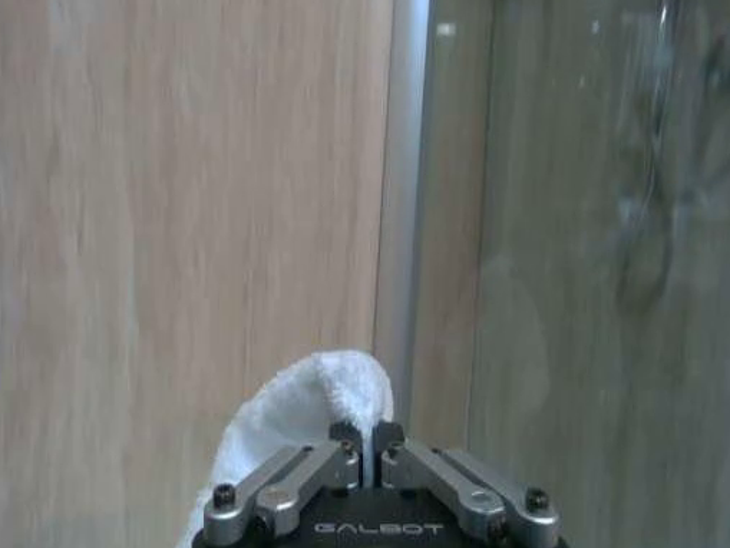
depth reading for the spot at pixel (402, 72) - 52.3 centimetres
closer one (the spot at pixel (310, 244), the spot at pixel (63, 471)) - the spot at pixel (63, 471)
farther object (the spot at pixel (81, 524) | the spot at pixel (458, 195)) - the spot at pixel (458, 195)
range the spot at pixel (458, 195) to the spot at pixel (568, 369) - 18.5 centimetres
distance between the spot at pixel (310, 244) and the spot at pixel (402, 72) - 22.6 centimetres
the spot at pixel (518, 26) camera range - 52.0 centimetres
